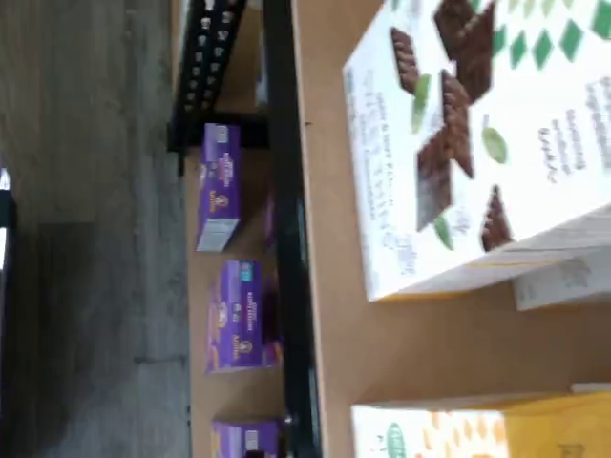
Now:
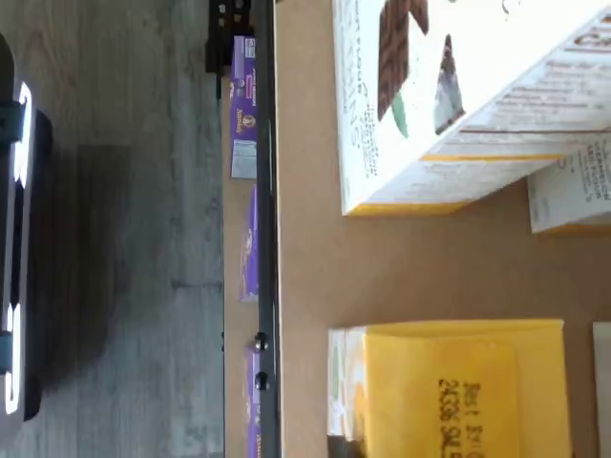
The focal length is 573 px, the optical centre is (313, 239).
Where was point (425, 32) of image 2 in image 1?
[471, 178]
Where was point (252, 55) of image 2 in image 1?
[224, 140]
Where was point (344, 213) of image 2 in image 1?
[370, 299]
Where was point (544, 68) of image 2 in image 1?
[583, 220]
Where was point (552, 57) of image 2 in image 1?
[590, 216]
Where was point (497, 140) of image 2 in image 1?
[525, 254]
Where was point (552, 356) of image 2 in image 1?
[592, 416]
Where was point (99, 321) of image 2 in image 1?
[60, 401]
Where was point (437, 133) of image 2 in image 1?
[485, 250]
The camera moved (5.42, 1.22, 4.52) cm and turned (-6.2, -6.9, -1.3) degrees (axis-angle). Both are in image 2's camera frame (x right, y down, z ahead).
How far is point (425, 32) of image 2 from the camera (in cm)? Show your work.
Same point in image 1: (471, 178)
Lens distortion: small
Corrected for the turn = (471, 178) rotated by (6.2, 6.9, 1.3) degrees = (554, 115)
Disparity in x = 554 - 425 = 129 px
Pixels from centre = 554 - 313 = 241 px
Depth = (focal length * move right - pixels from centre * move ahead) / disparity = (573 * 5.42 - 241 * 4.52) / 129 = (3105.66 - 1089.32) / 129 = 2016.34 / 129 = 15.6 cm
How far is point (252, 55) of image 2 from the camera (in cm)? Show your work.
Same point in image 1: (224, 140)
Lens distortion: small
Corrected for the turn = (224, 140) rotated by (6.2, 6.9, 1.3) degrees = (295, 75)
Disparity in x = 295 - 252 = 43 px
Pixels from centre = 295 - 313 = -18 px
Depth = (focal length * move right - pixels from centre * move ahead) / disparity = (573 * 5.42 - (-18) * 4.52) / 43 = (3105.66 - (-81.36)) / 43 = 3187.02 / 43 = 74.1 cm
